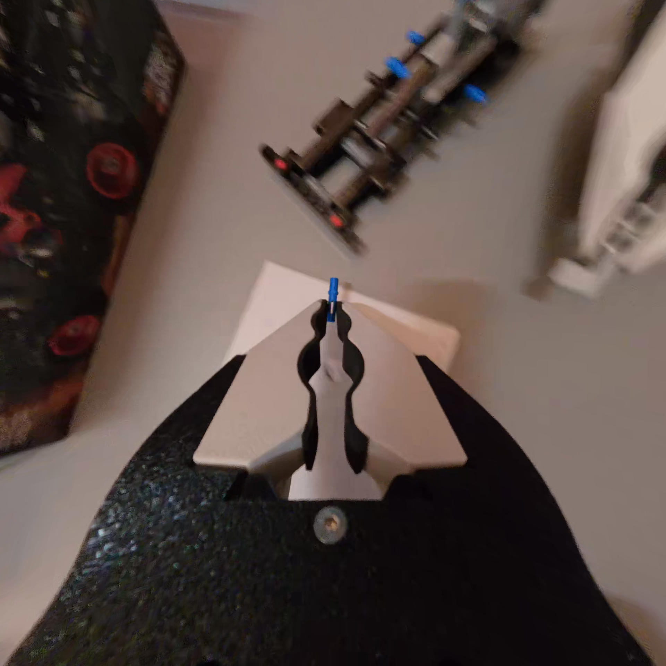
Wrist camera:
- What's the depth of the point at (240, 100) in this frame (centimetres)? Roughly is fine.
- 19 centimetres
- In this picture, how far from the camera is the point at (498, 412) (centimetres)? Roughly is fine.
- 17 centimetres
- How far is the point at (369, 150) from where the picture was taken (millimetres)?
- 164 millimetres
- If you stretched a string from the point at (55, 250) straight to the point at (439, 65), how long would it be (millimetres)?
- 224 millimetres
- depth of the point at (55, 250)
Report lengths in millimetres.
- 142 millimetres
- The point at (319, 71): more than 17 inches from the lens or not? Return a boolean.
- false
